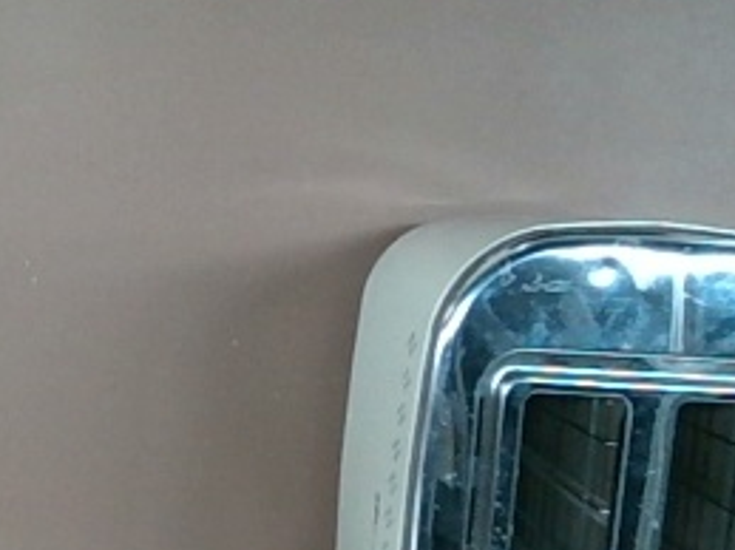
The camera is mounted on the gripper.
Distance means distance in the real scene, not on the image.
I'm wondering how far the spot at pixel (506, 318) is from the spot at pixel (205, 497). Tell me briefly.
roughly 233 millimetres
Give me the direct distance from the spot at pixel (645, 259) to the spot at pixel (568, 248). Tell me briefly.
Approximately 25 millimetres.
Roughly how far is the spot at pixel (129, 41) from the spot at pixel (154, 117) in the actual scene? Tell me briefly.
About 38 millimetres.
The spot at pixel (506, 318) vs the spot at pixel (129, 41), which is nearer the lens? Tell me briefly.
Closer: the spot at pixel (506, 318)
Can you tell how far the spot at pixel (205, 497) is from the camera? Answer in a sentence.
I'd say 547 millimetres.
